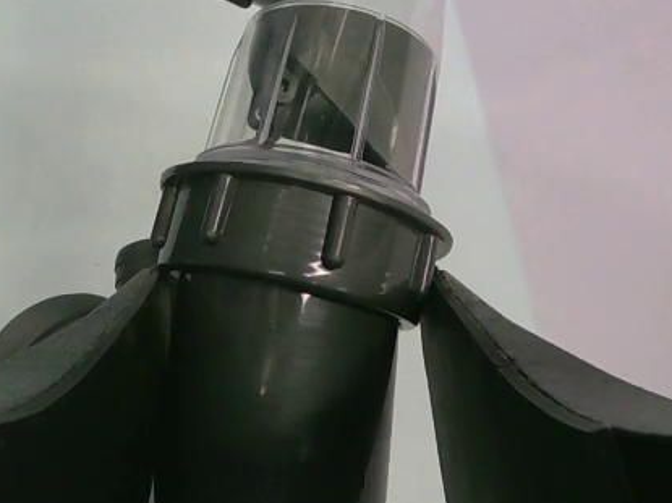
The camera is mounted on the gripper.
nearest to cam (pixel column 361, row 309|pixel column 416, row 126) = pixel column 361, row 309
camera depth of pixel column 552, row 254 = 0.713 metres
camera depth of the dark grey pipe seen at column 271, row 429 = 0.126 metres
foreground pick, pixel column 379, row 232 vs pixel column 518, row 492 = pixel column 518, row 492
